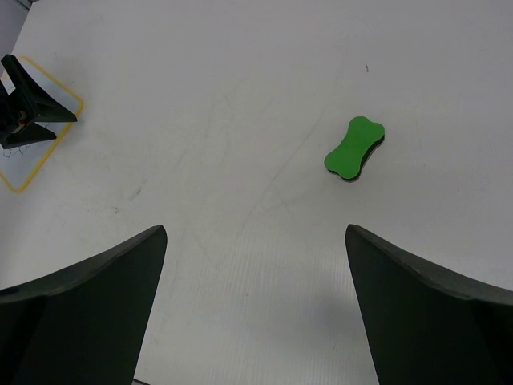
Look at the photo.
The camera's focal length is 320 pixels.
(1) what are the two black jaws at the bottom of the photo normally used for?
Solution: they're used for gripping and picking things up.
(2) how far r the fingers from the dark underside at pixel 368,154
Measure in millimeters.
Solution: about 245mm
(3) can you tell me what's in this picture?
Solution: a green bone-shaped object with a dark underside lies on a plain whitish surface, with two black gripper jaws in front and another black gripper-like thing over a pale yellow-edged item at the left.
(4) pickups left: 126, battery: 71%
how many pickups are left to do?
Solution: there are 126 pickups left.
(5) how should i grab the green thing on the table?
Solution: close the jaws across its narrower middle so the wider ends help keep it from slipping out.
